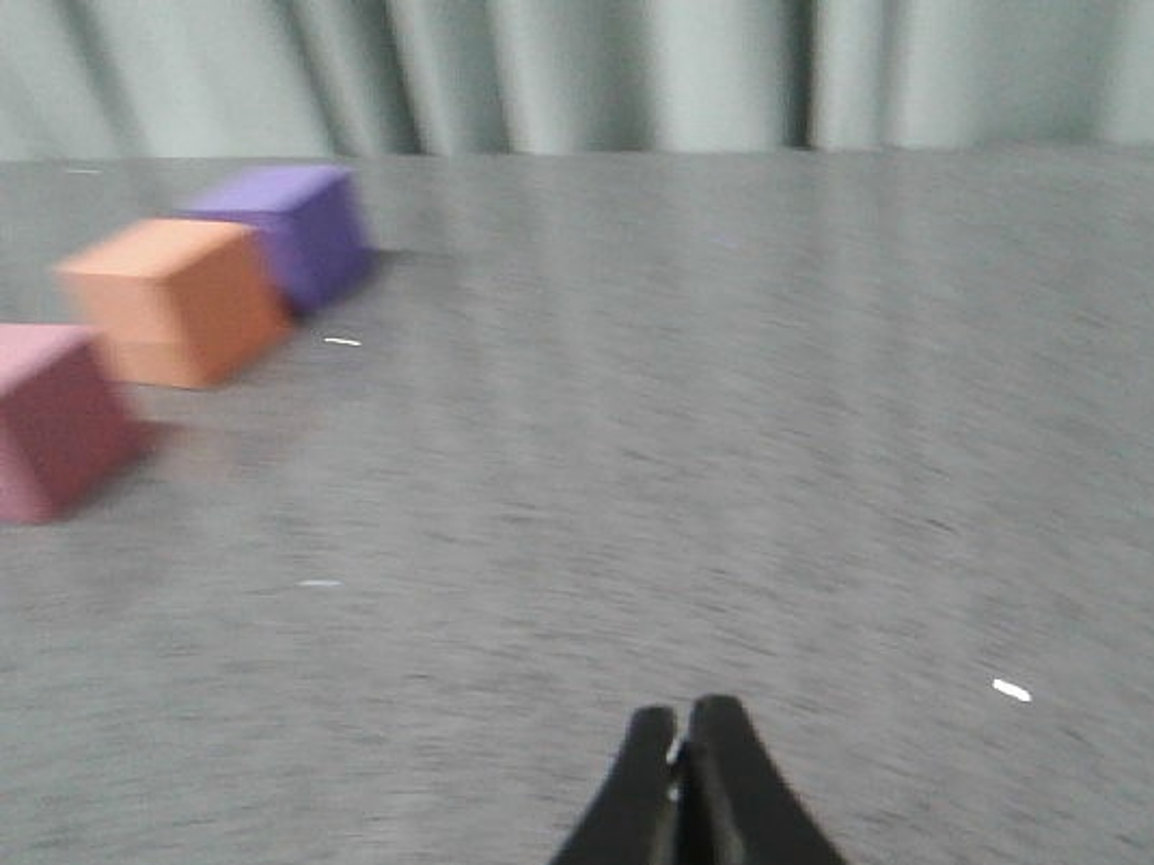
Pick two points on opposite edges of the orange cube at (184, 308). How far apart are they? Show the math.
Actual size ≈ 9.1 cm
Edge pixels: (140, 223), (221, 380)
Apparent size = √((221 − 140)² + (380 − 223)²) = 177 px
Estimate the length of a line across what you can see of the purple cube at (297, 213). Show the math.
Actual size ≈ 6.0 cm
Edge pixels: (265, 252), (337, 166)
Apparent size = √((337 − 265)² + (252 − 166)²) = 112 px
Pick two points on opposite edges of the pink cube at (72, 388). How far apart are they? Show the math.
Actual size ≈ 7.2 cm
Edge pixels: (72, 326), (72, 503)
Apparent size = 503 − 326 = 177 px
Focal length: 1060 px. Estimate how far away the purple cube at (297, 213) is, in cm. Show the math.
Depth = focal length × actual size / apparent size = 1060 × 6.0 / 112 = 56.8 cm
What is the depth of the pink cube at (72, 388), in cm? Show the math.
Depth = focal length × actual size / apparent size = 1060 × 7.2 / 177 = 43.1 cm
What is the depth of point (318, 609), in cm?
35.9
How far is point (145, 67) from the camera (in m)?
0.83
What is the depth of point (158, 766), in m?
0.31
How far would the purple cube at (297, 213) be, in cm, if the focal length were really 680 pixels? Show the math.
Depth = focal length × actual size / apparent size = 680 × 6.0 / 112 = 36.4 cm
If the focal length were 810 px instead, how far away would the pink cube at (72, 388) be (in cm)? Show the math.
Depth = focal length × actual size / apparent size = 810 × 7.2 / 177 = 32.9 cm
